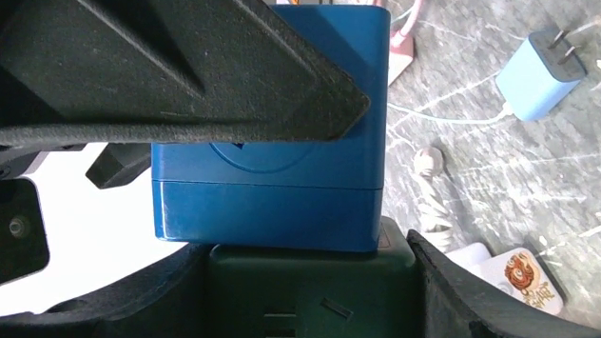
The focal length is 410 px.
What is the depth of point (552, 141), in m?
0.296
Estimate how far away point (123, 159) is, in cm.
16.9
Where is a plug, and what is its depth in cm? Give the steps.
Position in the image: (543, 71)
Edges: (517, 50), (564, 97)
Size in the image = √((564 − 517)² + (97 − 50)²) = 66 px
Physical size ≈ 4.3 cm
Depth = focal length × physical size / size in the image = 410 × 4.3 / 66 = 26.7 cm
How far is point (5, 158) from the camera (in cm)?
10.0
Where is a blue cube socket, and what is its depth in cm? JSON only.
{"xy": [243, 194], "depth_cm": 10.2}
